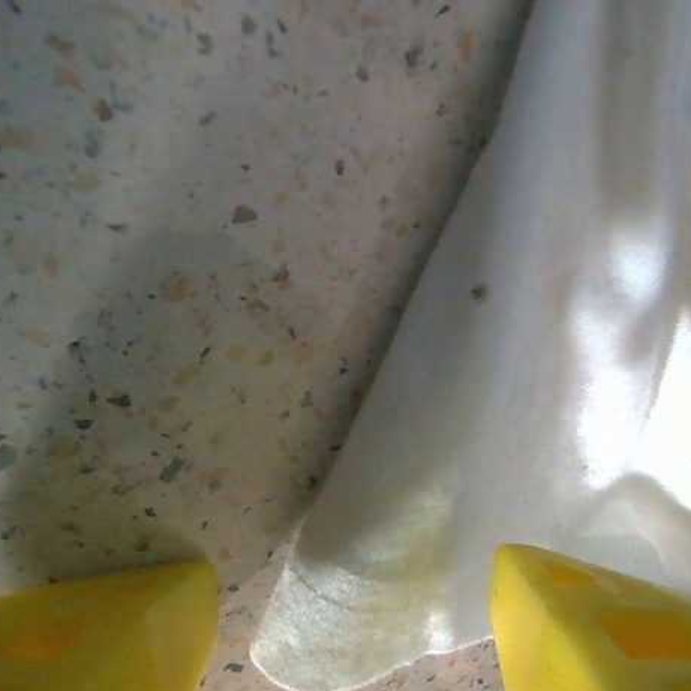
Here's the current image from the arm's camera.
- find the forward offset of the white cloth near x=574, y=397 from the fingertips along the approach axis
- Around 0.033m forward.
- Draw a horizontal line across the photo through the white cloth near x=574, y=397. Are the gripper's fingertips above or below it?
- The gripper's fingertips appear below the white cloth near x=574, y=397 in the photo.
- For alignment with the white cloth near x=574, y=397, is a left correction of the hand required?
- No.
